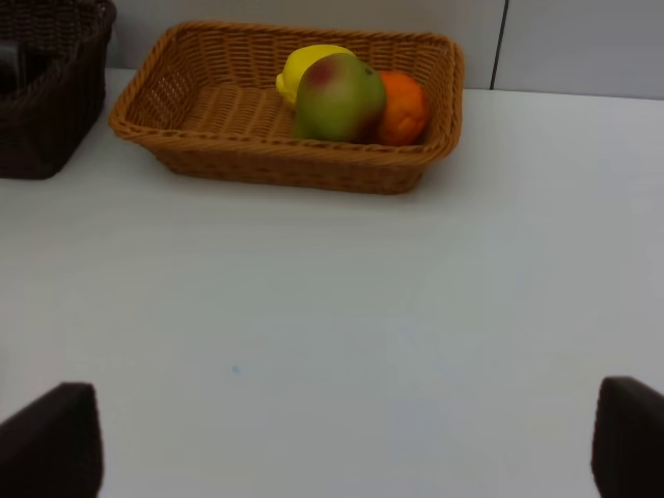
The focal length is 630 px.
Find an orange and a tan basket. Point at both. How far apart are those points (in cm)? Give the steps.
Orange: pixel (406, 107), depth ≈ 56.4 cm
Tan basket: pixel (209, 156), depth ≈ 55.3 cm
Difference across the image ≈ 17.9 cm
Depth difference = 56.4 − 55.3 = 1.1 cm
Distance = √(difference across the image² + depth difference²) = √(17.9² + 1.1²) = 17.9 cm
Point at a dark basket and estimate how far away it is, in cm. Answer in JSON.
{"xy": [52, 105], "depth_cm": 55.8}
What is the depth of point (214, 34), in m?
0.654
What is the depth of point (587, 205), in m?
0.561
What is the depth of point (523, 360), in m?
0.452
